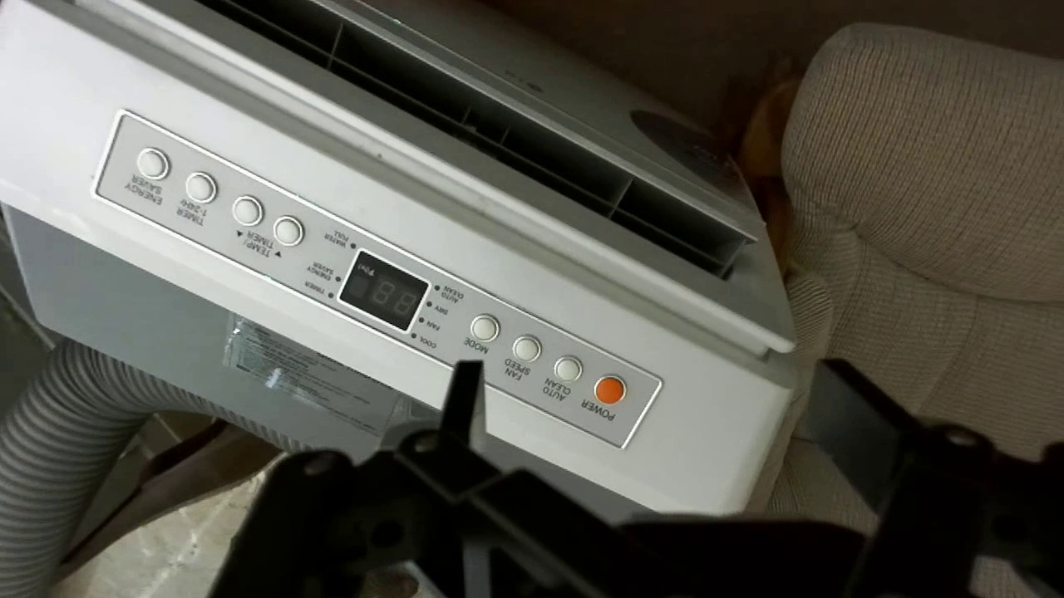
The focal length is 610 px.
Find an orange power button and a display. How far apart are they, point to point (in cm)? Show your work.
Orange power button: at (609, 391), depth ≈ 33.7 cm
Display: at (386, 291), depth ≈ 32.5 cm
Difference across the image ≈ 13.3 cm
Depth difference = 33.7 - 32.5 = 1.2 cm
Distance = sqrt(difference across the image^2 + depth difference^2) = sqrt(13.3^2 + 1.2^2) = 13.4 cm
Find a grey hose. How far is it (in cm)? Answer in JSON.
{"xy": [51, 473], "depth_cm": 69.6}
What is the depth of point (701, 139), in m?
0.640
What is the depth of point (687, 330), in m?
0.337
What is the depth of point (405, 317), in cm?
32.8
